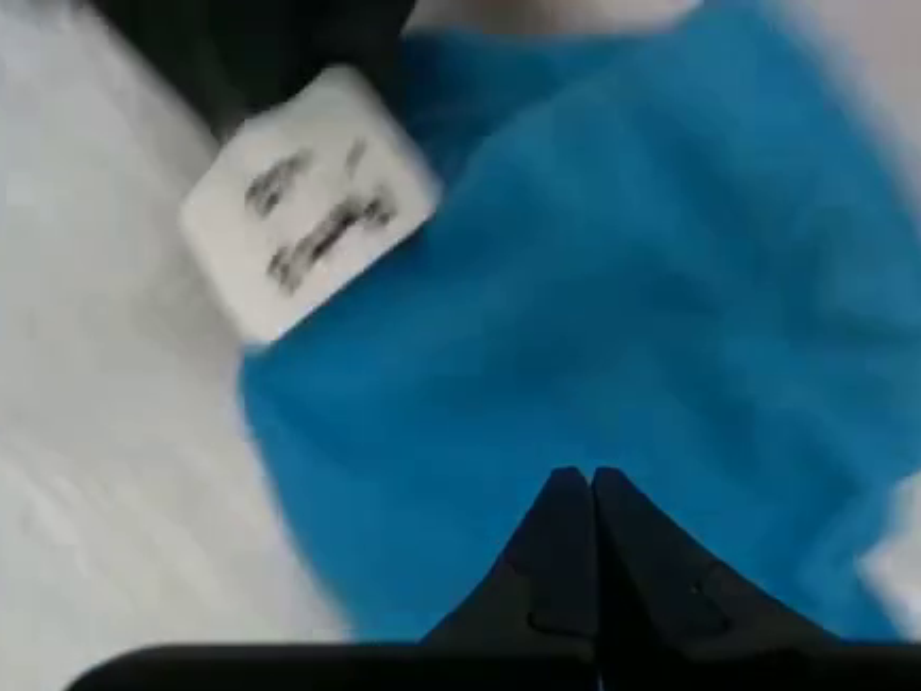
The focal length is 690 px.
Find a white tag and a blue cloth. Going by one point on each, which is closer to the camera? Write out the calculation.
White tag: at (315, 192), depth ≈ 15.0 cm
Blue cloth: at (660, 309), depth ≈ 18.4 cm
Depths: 15.0 < 18.4
Closer: white tag
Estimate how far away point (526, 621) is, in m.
0.060
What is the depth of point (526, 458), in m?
0.173
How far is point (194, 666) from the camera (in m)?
0.035
